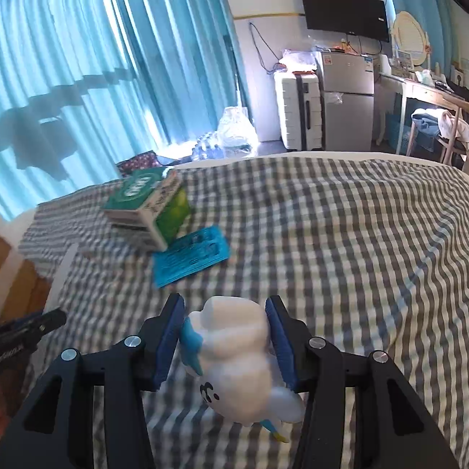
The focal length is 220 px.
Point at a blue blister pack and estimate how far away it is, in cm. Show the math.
Position in the image: (200, 249)
Opposite edges: (153, 269), (225, 239)
Size in the image = sqrt((225 - 153)^2 + (269 - 239)^2) = 78 px
Actual size ≈ 10.1 cm
Depth = focal length * actual size / size in the image = 220 * 10.1 / 78 = 28.5 cm
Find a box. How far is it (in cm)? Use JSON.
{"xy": [148, 210], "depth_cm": 24.8}
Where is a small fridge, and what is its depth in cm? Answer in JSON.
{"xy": [346, 75], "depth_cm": 99.5}
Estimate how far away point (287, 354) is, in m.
0.074
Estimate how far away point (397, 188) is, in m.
0.240
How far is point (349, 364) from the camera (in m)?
0.064
